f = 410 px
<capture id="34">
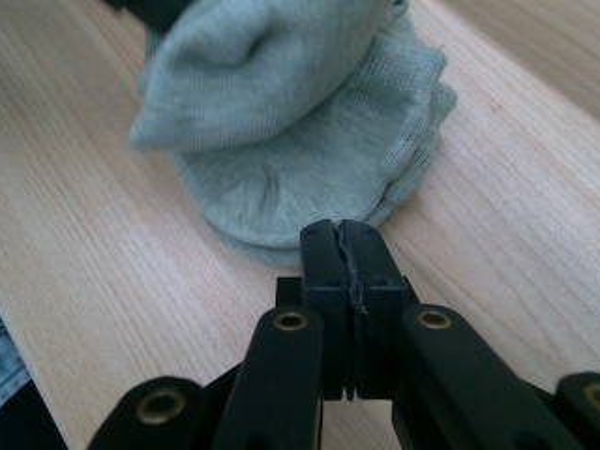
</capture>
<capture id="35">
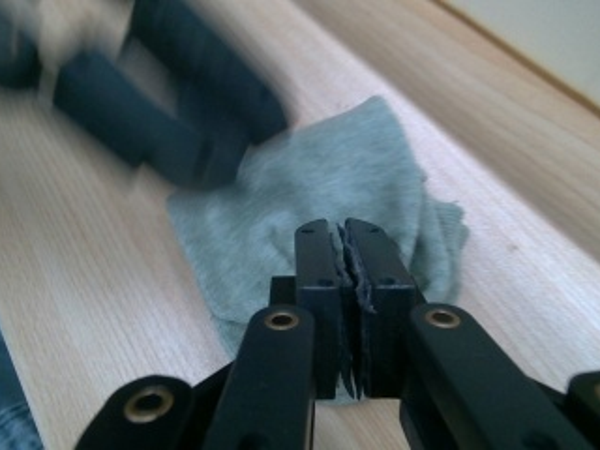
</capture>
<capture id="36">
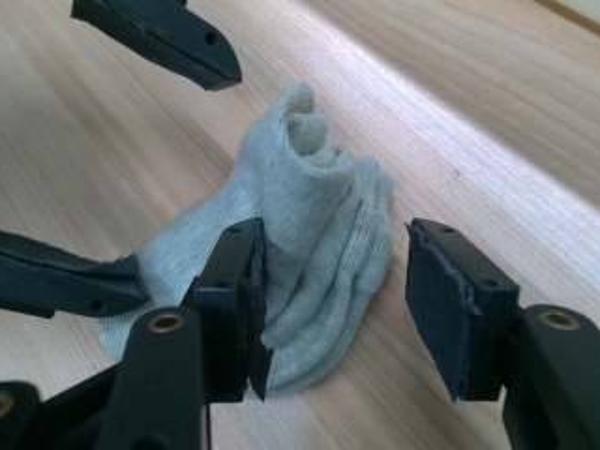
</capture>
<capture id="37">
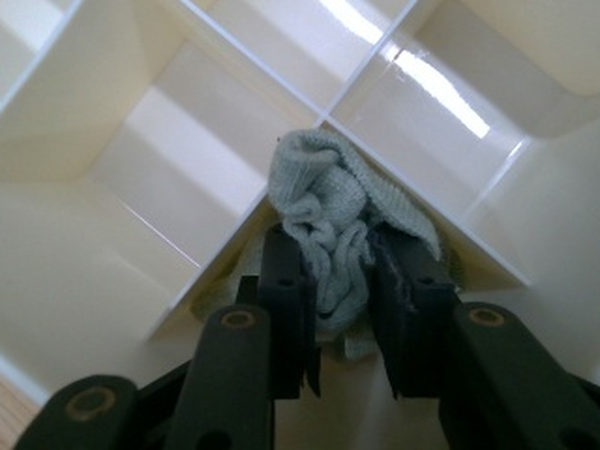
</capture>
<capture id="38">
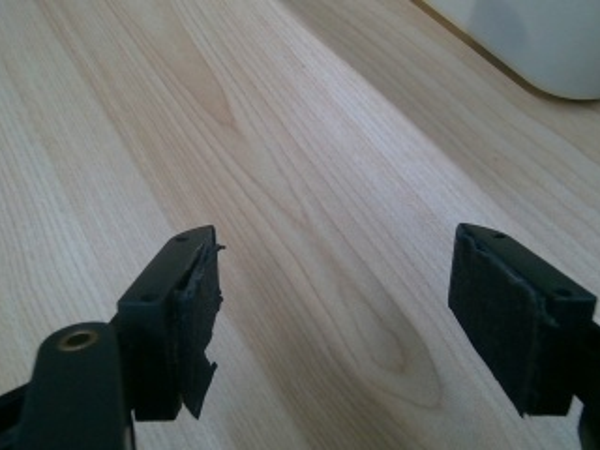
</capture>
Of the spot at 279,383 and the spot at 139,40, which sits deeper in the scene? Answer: spot at 139,40
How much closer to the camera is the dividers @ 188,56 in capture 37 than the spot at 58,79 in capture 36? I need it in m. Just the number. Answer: 0.035
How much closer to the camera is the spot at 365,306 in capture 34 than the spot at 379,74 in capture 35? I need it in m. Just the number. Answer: 0.099
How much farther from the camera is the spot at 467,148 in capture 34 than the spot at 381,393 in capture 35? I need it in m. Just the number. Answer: 0.046
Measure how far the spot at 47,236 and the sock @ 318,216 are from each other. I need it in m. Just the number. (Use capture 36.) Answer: 0.117
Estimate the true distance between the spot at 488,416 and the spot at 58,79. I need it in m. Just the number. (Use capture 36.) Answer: 0.197
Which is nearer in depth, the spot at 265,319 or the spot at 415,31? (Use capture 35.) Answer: spot at 265,319
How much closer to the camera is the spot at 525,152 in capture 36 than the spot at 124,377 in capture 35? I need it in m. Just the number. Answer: 0.020
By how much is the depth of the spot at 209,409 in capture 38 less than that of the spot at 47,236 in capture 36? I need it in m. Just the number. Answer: 0.033
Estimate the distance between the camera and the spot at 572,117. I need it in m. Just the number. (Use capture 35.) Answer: 0.147
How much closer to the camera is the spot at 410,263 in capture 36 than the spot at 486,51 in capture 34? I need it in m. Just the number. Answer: 0.033
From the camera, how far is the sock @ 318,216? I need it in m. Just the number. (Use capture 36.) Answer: 0.086
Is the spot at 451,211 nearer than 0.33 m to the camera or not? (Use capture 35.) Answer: yes
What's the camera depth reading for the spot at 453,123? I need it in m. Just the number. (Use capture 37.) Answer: 0.131
